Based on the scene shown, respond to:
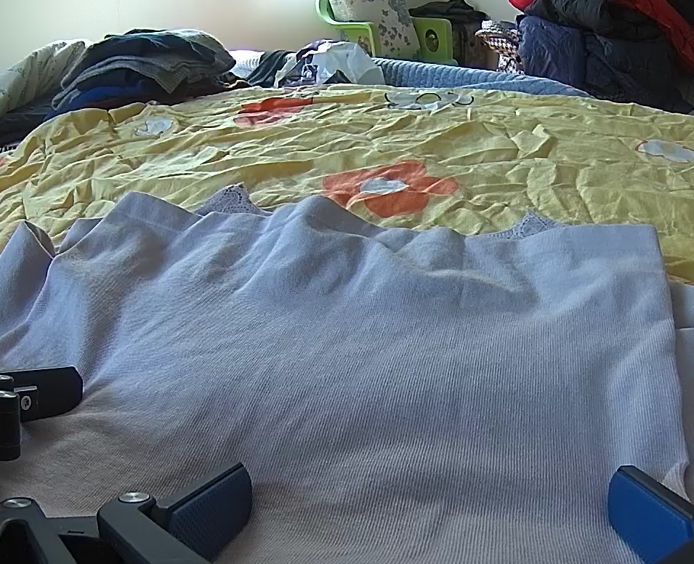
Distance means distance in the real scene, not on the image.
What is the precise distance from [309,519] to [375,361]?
71 millimetres

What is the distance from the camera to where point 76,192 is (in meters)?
0.41

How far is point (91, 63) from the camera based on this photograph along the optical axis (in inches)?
31.17

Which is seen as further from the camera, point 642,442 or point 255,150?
point 255,150

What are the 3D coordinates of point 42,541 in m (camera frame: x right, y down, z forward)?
(-0.050, 0.038, 0.069)

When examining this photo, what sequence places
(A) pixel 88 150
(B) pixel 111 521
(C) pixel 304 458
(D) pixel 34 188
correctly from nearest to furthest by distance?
(B) pixel 111 521 < (C) pixel 304 458 < (D) pixel 34 188 < (A) pixel 88 150

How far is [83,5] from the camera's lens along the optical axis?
5.849ft

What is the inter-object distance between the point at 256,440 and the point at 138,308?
0.11 meters

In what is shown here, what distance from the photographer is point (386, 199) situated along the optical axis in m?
0.33

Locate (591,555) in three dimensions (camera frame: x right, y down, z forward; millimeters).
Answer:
(61, 69, 114)

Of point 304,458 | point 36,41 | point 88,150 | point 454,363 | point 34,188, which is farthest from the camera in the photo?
point 36,41

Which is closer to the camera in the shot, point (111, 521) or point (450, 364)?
point (111, 521)

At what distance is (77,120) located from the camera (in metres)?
0.67

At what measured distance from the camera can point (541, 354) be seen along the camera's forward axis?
0.18m

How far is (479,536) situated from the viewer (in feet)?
0.41

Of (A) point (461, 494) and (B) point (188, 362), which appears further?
(B) point (188, 362)

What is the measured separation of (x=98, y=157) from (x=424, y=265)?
412mm

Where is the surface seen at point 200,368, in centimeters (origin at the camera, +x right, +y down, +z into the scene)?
(-5.6, 3.1, 19.7)

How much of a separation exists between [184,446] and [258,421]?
0.085 feet

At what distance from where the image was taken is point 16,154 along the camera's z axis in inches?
24.15

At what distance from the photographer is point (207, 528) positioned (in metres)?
0.11

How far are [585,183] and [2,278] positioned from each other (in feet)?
1.22

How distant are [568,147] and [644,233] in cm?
22.7
